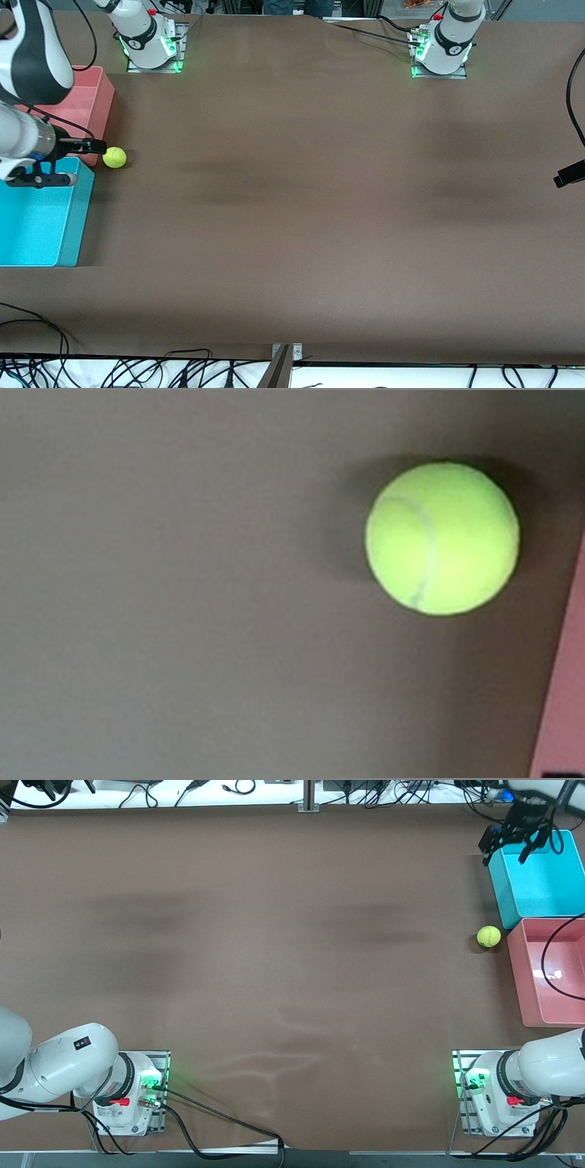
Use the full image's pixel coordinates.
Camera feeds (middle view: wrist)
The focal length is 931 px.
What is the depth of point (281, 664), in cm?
46.8
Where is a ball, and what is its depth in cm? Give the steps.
Location: (442, 539)
Opposite edges: (365, 539), (519, 539)
Size in pixels = 519 - 365 = 154 px
True size ≈ 6.6 cm
Depth = focal length · true size / size in pixels = 931 · 6.6 / 154 = 39.9 cm
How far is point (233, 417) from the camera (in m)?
0.410
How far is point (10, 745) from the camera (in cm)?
48.5
